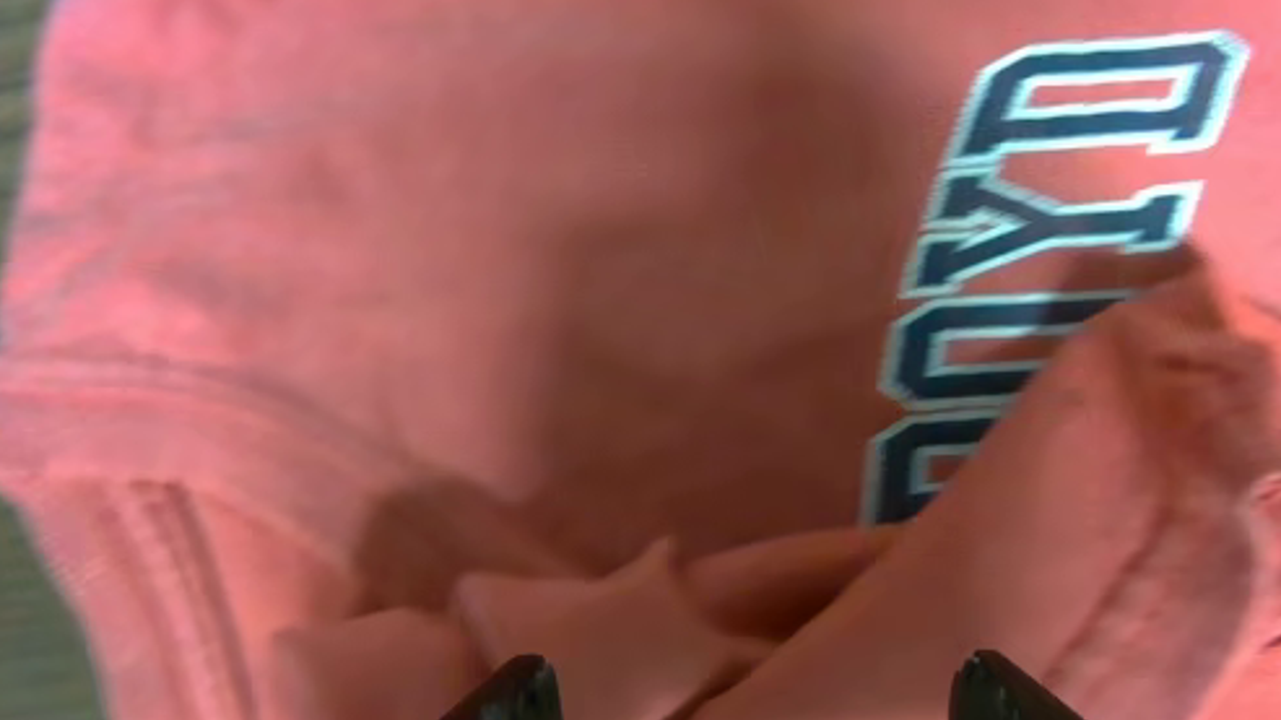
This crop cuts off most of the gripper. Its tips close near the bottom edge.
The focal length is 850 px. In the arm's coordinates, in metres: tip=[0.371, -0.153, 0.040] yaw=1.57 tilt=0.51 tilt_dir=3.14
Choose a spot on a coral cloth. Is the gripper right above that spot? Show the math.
Coral cloth: pixel (523, 344)
Going straight down, the gripper lands at: (750, 637)
Offset right in the picture ≈ -0.040 m
Offset up in the picture ≈ 0.045 m
Picture right, in the arm's axes = (cos(yaw), sin(yaw)) = (cos(1.57), sin(1.57)) = (0.001, 1.000)
Picture up, in the arm's axes = (-sin(yaw), cos(yaw)) = (-1.000, 0.001)
Move = offset right × picture right + offset up × picture up = -0.040 × (0.001, 1.000) + 0.045 × (-1.000, 0.001) = (-0.045, -0.040) m
Target = tip + move = (0.371, -0.153) + (-0.045, -0.040) = (0.326, -0.193) m
Distance to move = √((-0.045)² + (-0.040)²) = 0.060 m
Lined up (within 0.02 m)? 0.060 ≥ 0.02, so no
